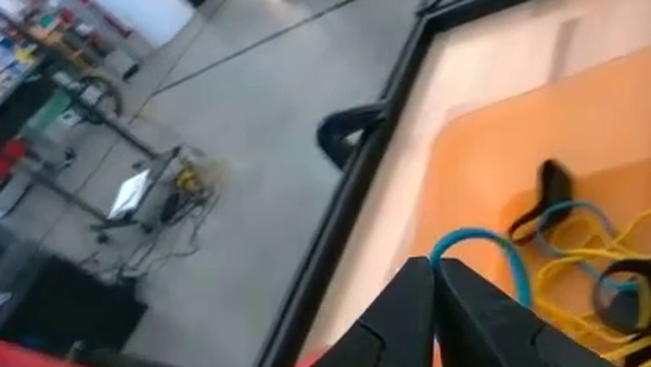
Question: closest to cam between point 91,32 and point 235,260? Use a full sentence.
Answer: Between point 91,32 and point 235,260, the one closer to the camera is point 235,260.

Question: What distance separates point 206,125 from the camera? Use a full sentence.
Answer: From the viewpoint of this photo, point 206,125 is 3.65 m away.

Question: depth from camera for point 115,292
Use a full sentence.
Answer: From the viewpoint of this photo, point 115,292 is 2.46 m away.

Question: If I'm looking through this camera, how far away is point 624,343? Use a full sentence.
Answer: Point 624,343 has a depth from the camera of 0.20 m.

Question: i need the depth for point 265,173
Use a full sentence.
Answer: The depth of point 265,173 is 2.64 m.

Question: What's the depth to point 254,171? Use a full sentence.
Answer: The camera sees point 254,171 at a depth of 2.73 m.

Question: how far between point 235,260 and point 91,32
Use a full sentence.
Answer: Point 235,260 and point 91,32 are 3.41 m apart.

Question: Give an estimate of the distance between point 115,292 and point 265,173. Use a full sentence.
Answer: From point 115,292 to point 265,173 it is 0.87 m.

